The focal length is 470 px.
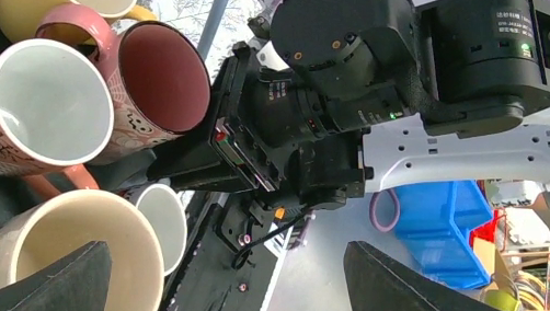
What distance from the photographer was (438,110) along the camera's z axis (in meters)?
0.297

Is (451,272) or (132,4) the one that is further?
(451,272)

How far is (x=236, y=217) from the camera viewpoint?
533mm

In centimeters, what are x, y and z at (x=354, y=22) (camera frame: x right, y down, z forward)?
(4.0, -6.7, 24.9)

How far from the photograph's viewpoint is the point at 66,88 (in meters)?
0.313

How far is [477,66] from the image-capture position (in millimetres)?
282

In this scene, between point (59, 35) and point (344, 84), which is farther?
point (59, 35)

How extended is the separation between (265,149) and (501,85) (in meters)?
0.158

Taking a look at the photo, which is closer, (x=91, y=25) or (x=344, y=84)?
(x=344, y=84)

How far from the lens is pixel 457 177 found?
0.478 metres

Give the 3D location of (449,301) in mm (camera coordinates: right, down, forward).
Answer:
(34, 29, 94)

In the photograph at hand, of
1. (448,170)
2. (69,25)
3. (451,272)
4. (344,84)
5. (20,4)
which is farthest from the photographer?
(451,272)

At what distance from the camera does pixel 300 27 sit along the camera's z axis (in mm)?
263

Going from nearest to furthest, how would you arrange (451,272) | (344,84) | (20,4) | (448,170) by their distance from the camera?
(344,84), (20,4), (448,170), (451,272)

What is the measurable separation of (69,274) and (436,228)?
78.4 cm

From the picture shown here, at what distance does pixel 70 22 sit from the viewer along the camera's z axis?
0.997 ft

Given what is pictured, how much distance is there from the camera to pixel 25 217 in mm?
227

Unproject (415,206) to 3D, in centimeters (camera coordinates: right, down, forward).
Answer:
(24.7, 9.2, 85.5)

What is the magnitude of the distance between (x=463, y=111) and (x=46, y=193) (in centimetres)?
28.9

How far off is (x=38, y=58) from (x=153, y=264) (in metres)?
0.149

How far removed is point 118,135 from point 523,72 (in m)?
0.262

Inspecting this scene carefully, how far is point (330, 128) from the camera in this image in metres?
0.338

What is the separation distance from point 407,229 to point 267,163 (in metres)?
0.564
